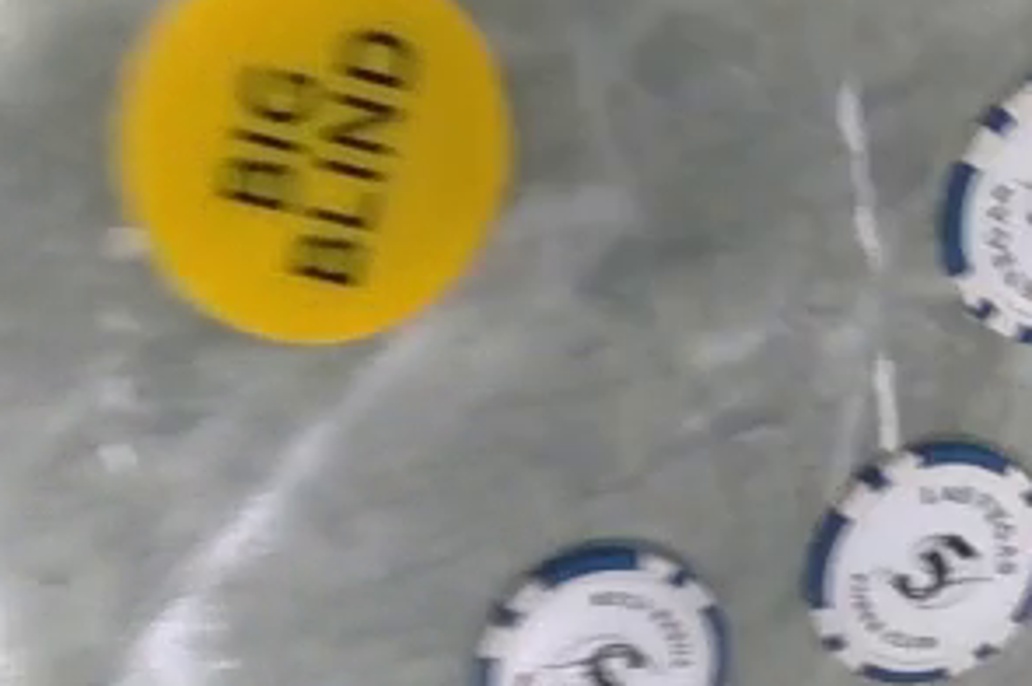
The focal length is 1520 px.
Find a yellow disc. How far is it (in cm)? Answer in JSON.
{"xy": [313, 138], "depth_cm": 19.2}
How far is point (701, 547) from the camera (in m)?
0.231
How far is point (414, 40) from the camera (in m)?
0.190
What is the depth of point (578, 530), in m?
0.226
